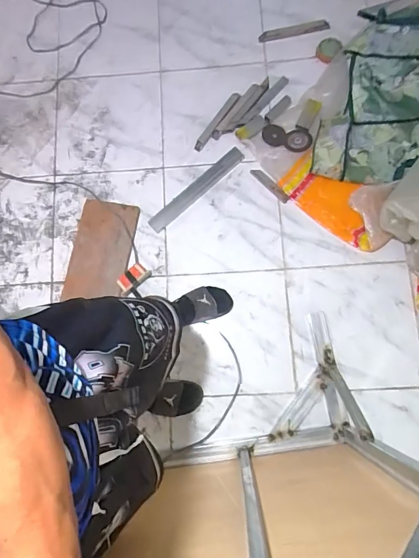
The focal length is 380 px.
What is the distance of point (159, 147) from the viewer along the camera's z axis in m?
1.317

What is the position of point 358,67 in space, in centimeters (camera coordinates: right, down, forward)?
(48.6, -69.0, 125.0)

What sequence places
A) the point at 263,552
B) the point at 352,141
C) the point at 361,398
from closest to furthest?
the point at 263,552
the point at 361,398
the point at 352,141

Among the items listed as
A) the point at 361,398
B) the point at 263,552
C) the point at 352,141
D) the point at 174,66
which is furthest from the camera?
the point at 174,66

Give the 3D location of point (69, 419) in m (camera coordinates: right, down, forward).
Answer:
(-0.129, 0.129, 0.351)

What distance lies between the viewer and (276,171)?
4.222 feet

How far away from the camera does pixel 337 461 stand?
3.037 feet

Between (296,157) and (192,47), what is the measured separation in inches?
22.65

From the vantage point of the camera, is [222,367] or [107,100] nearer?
[222,367]

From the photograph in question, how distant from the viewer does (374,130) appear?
1259mm

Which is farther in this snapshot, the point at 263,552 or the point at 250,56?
the point at 250,56

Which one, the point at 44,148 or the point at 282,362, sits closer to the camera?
the point at 282,362

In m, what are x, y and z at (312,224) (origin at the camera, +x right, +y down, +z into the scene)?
(0.338, -0.177, 1.250)

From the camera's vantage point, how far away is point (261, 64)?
1.406 m

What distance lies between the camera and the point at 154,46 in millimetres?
1408

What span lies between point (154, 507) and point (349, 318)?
0.786 metres

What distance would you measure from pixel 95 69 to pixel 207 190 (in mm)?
615

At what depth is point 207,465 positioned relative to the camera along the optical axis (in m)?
1.076

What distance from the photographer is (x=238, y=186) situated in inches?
50.79

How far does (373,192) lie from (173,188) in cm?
64.2

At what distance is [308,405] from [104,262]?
2.546ft

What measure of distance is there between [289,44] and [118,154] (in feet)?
2.463

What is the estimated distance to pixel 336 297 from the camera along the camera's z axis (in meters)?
1.210
